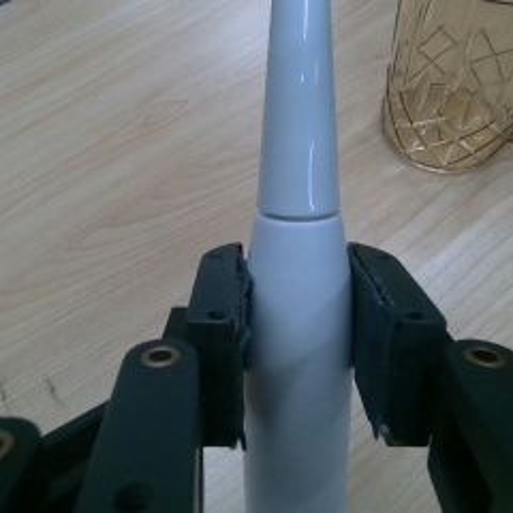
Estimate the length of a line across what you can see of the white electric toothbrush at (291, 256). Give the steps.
Actual span ≈ 2.0 cm
Opposite edges: (249, 256), (347, 256)
Span in pixels = 347 − 249 = 98 px
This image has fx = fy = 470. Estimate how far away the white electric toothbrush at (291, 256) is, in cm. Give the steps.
Distance = focal length × actual span ÷ span in pixels = 470 × 2.0 ÷ 98 = 9.6 cm
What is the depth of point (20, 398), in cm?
21.4
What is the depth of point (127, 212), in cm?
25.8
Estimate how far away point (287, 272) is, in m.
0.090
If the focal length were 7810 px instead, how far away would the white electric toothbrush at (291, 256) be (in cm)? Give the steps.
Distance = focal length × actual span ÷ span in pixels = 7810 × 2.0 ÷ 98 = 159.4 cm
